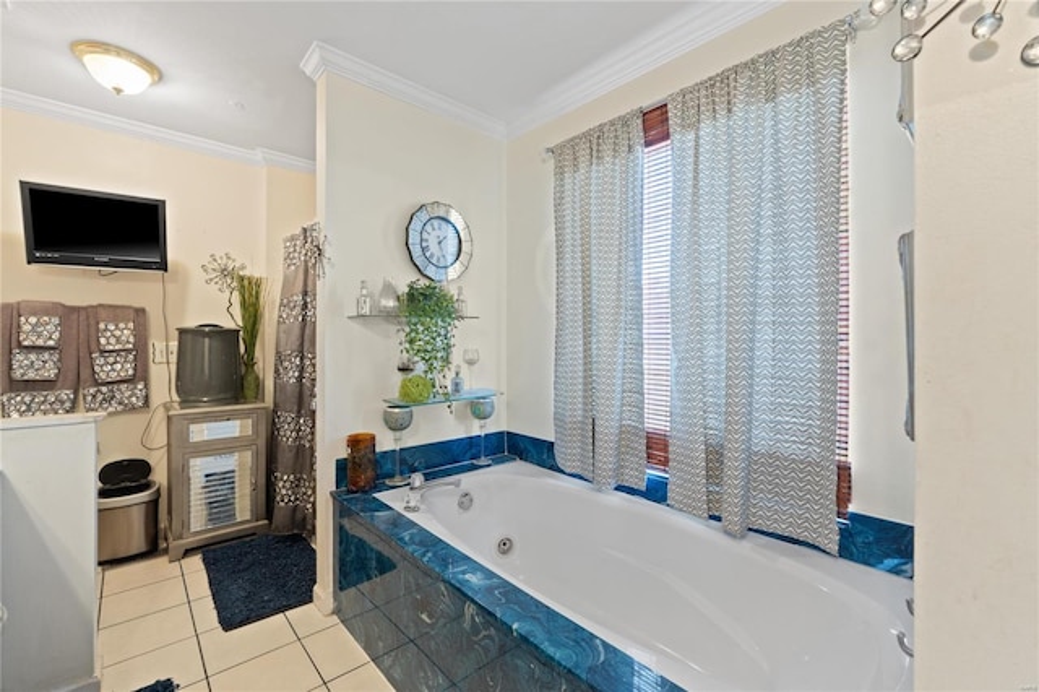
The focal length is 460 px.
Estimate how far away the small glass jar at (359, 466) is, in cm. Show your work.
Edges: (361, 432), (361, 492)
Physical span ≈ 28.3 cm
Span in pixels = 492 − 432 = 60 px
Depth = focal length × physical span / span in pixels = 460 × 28.3 / 60 = 217.0 cm
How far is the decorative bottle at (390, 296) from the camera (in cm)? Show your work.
Edges: (388, 279), (388, 314)
Physical span ≈ 17.4 cm
Span in pixels = 314 − 279 = 35 px
Depth = focal length × physical span / span in pixels = 460 × 17.4 / 35 = 228.7 cm
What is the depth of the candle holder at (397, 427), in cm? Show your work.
Edges: (397, 405), (397, 486)
Physical span ≈ 39.4 cm
Span in pixels = 486 − 405 = 81 px
Depth = focal length × physical span / span in pixels = 460 × 39.4 / 81 = 223.8 cm
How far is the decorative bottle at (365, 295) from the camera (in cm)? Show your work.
Edges: (364, 280), (363, 316)
Physical span ≈ 17.4 cm
Span in pixels = √((364 − 363)² + (316 − 280)²) = 36 px
Depth = focal length × physical span / span in pixels = 460 × 17.4 / 36 = 222.3 cm
